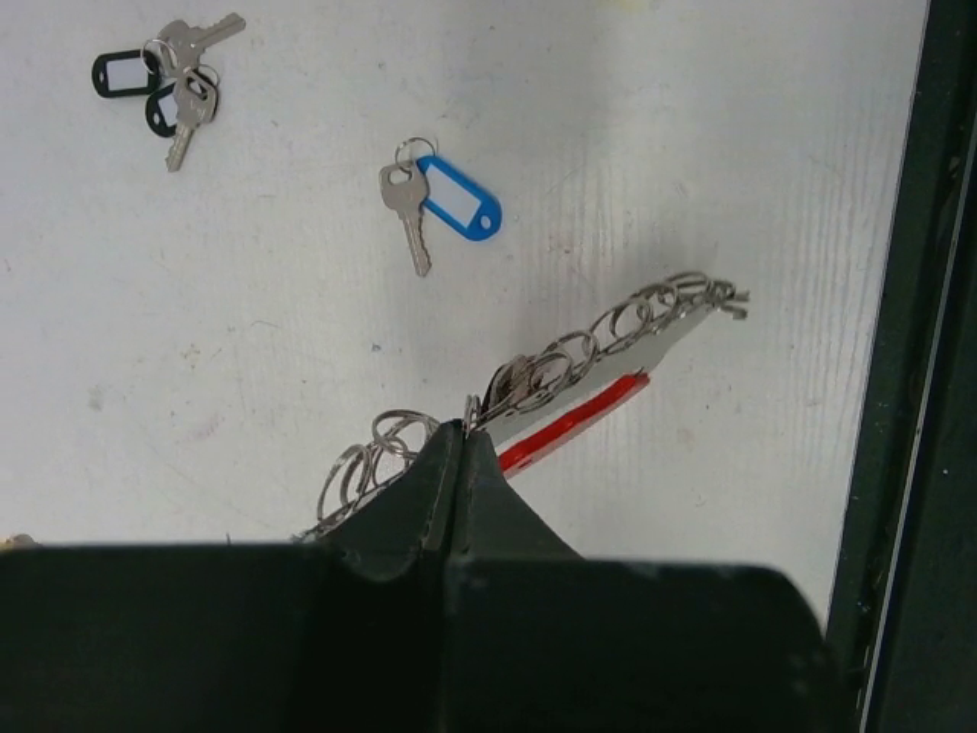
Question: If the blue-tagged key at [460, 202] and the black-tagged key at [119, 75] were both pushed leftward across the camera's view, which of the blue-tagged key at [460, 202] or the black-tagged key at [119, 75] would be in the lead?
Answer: the black-tagged key

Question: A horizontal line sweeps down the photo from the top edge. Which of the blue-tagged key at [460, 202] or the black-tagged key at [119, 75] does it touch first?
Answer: the black-tagged key

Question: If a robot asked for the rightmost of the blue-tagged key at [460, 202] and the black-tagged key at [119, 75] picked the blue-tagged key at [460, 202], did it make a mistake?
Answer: no

